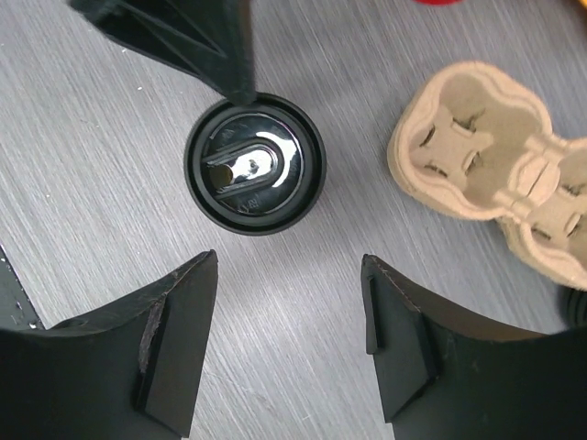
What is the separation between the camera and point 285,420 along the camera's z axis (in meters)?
0.336

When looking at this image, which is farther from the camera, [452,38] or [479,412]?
[452,38]

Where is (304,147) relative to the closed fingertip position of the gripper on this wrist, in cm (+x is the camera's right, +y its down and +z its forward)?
(0.9, -6.1, 6.6)

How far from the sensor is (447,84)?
10.53 inches

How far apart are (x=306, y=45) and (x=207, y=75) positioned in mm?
174

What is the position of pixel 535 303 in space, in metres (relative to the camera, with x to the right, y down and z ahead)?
(0.229, 0.080, 0.338)

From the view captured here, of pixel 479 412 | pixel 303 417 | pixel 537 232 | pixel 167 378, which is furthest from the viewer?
pixel 303 417

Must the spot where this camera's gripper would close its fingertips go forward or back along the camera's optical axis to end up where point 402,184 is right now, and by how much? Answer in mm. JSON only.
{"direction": "forward", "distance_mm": 128}

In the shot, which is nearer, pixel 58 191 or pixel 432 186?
pixel 432 186

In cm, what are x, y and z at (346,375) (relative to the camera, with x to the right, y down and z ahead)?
(4.8, 14.6, 33.6)

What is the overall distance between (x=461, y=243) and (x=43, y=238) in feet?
1.245

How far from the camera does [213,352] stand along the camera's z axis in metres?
0.329

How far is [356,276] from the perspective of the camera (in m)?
0.330

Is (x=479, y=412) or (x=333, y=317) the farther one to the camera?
(x=333, y=317)

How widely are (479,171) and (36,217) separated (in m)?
0.384

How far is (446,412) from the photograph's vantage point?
0.234 feet

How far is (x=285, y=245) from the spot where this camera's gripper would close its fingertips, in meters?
0.177

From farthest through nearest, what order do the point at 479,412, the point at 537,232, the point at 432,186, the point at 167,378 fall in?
1. the point at 537,232
2. the point at 432,186
3. the point at 167,378
4. the point at 479,412

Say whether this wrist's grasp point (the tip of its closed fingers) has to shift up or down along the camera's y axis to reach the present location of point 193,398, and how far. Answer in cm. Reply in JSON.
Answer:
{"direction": "down", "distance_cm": 3.9}

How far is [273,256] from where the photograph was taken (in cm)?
32.6

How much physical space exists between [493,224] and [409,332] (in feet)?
0.958

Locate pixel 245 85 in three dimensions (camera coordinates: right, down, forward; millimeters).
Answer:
(-24, -65, 173)

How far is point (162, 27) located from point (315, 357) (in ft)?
0.946

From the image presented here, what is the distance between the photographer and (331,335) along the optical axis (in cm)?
33.3

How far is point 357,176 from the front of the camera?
0.324 m

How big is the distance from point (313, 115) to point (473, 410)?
0.287 meters

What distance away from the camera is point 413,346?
0.085 meters
